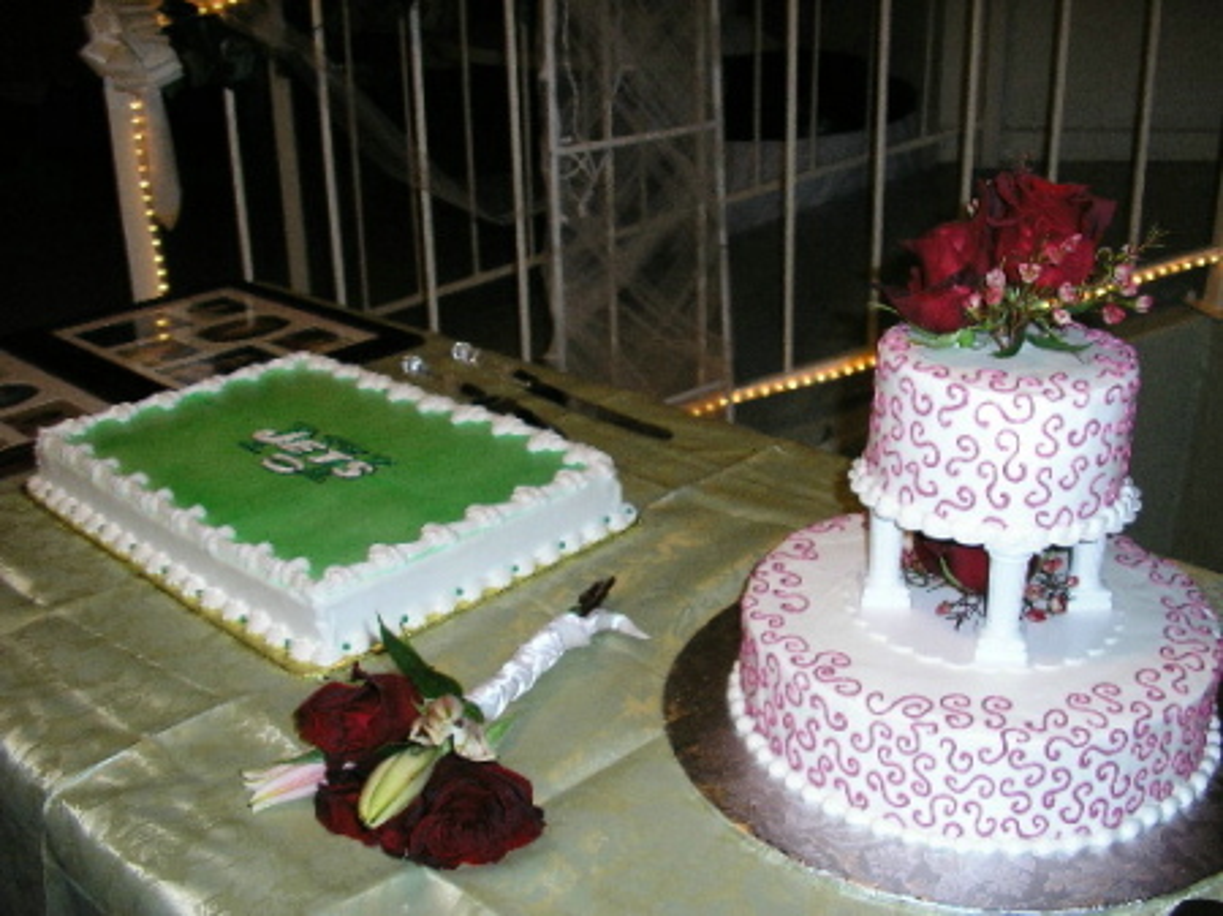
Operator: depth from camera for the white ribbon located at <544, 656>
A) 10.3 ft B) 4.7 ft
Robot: B
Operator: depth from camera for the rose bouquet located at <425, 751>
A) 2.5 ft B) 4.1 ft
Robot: B
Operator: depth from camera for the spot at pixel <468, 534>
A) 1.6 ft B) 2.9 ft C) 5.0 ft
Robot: C
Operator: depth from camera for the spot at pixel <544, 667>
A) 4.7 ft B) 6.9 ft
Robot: A
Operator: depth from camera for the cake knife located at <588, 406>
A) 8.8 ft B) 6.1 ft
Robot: B
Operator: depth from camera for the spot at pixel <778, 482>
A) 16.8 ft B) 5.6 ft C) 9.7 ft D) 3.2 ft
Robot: B
